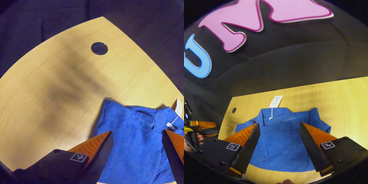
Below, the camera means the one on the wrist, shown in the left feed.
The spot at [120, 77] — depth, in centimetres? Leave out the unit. 36.7
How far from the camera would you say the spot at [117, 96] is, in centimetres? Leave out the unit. 34.9
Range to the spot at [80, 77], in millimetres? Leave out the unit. 346
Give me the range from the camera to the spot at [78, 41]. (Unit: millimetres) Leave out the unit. 375
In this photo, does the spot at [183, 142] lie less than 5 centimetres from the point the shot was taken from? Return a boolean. false
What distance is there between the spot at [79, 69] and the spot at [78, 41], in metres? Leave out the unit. 0.132
